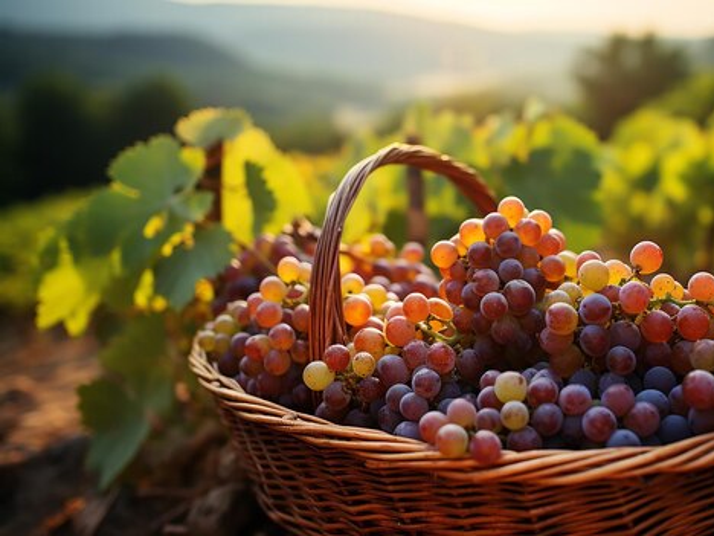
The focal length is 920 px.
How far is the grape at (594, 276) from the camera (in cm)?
55.4
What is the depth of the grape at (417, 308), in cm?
58.0
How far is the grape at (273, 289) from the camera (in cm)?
66.9
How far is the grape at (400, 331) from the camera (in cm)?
57.9
